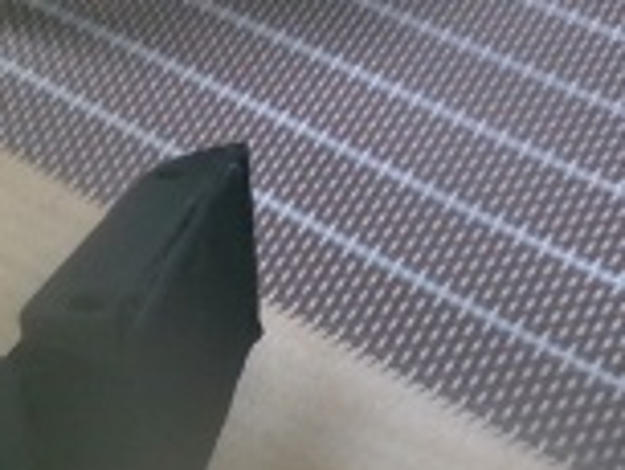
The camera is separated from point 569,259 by 122 mm.
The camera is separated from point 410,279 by 126 mm.
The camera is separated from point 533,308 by 120 mm.
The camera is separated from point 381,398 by 120 mm.
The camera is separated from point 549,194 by 127 mm.
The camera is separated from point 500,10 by 142 mm.
